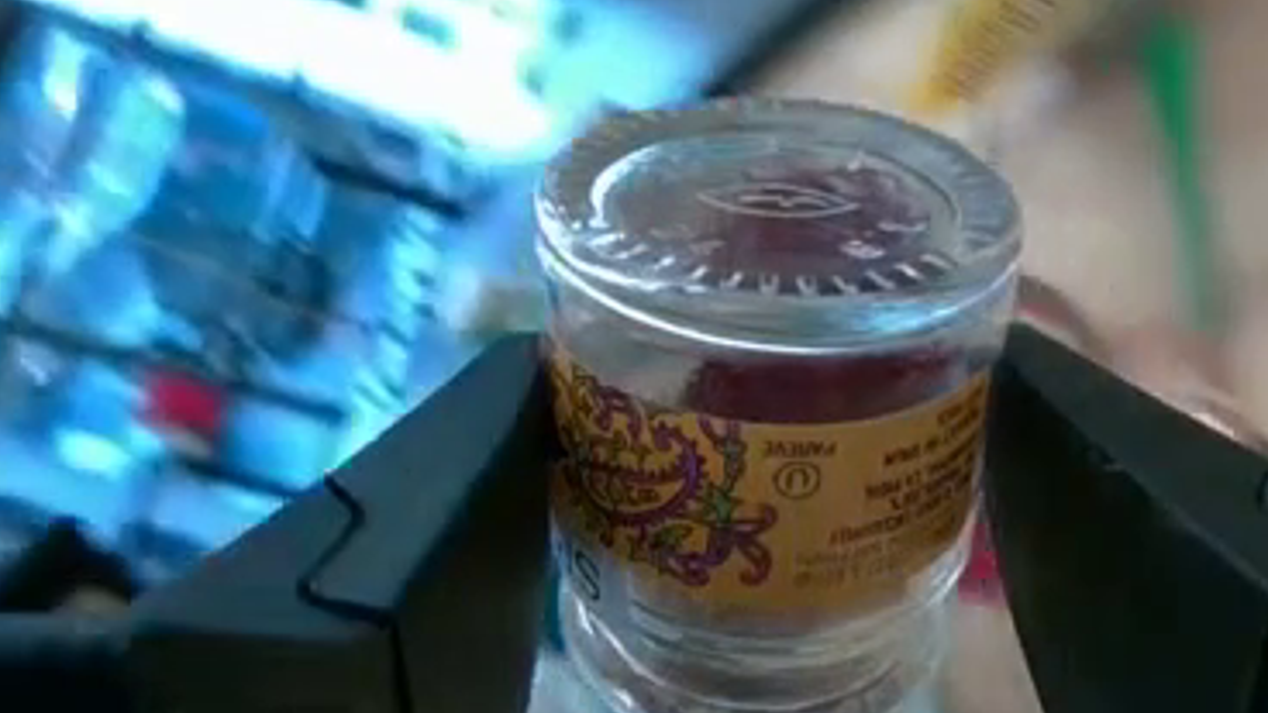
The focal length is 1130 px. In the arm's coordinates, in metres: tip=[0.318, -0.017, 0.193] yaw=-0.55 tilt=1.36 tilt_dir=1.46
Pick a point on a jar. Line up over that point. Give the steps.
Jar: pixel (770, 432)
Where the gripper would land: right of the image
Gap right in the image ~ 0.017 m, after correcting for the viewing angle (in raw pixels, the point is left of the landing spot)
Gap up in the image ~ -0.016 m
Image right, in the arm's axes = (cos(yaw), sin(yaw)) = (cos(-0.55), sin(-0.55)) = (0.853, -0.523)
Image up, in the arm's axes = (-sin(yaw), cos(yaw)) = (0.523, 0.853)
Move = gap right * image right + gap up * image up = 0.017 * (0.853, -0.523) + (-0.016) * (0.523, 0.853) = (0.006, -0.023) m
New position = tip + move = (0.318, -0.017) + (0.006, -0.023) = (0.324, -0.040) m
Length of the move = sqrt(0.006**2 + (-0.023)**2) = 0.024 m
Lined up before moving (within 0.02 m)? 0.024 >= 0.02, so no
